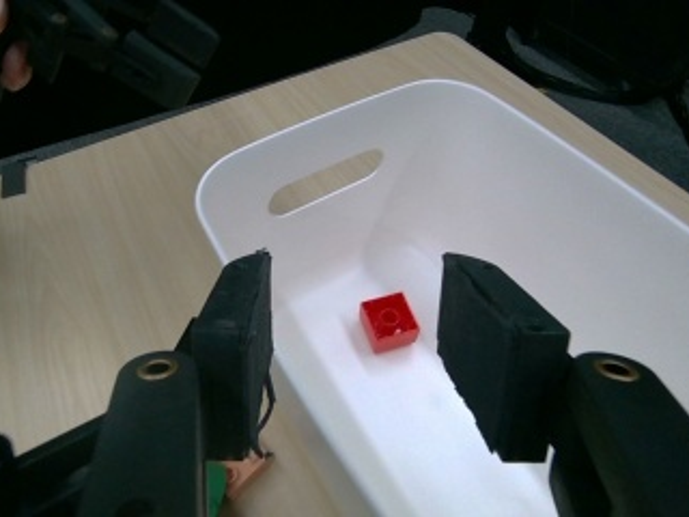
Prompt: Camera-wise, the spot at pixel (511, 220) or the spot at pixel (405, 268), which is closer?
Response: the spot at pixel (511, 220)

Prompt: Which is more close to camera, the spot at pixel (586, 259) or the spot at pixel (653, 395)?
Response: the spot at pixel (653, 395)

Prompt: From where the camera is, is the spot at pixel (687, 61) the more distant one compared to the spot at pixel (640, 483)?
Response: yes

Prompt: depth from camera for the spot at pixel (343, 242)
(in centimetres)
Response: around 34.5 cm

